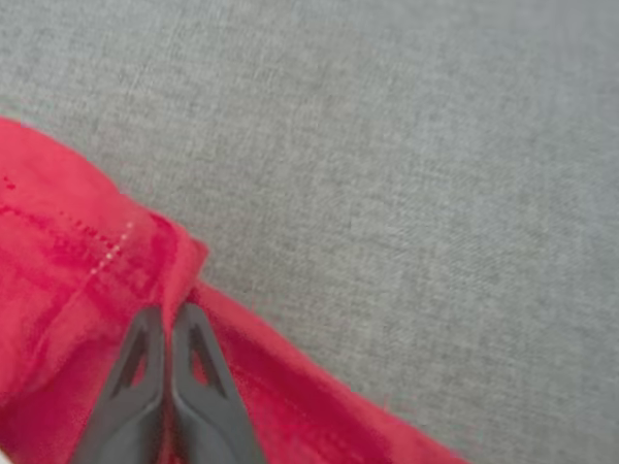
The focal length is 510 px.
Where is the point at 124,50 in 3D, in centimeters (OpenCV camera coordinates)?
(-5.1, -5.1, 14.1)

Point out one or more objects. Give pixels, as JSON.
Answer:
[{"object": "garment", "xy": [41, 237]}]

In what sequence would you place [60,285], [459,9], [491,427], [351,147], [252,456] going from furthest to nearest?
[459,9], [351,147], [491,427], [60,285], [252,456]

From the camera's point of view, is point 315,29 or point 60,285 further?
point 315,29

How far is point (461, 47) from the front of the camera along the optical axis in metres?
0.16

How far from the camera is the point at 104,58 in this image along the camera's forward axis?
0.457 feet

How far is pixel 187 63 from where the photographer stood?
0.469 feet

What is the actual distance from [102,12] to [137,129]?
0.04 m

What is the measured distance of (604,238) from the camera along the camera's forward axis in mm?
145

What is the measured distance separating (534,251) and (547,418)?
4.0 cm

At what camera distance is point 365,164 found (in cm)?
14.0

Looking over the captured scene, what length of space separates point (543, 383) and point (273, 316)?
0.06 metres

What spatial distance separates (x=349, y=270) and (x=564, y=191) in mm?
60

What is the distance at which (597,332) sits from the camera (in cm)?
13.4

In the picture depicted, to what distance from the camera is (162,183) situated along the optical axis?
12.7 centimetres

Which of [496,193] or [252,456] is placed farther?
[496,193]

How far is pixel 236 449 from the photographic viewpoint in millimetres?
65

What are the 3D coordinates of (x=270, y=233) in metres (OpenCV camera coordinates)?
(-0.010, 0.000, 0.128)
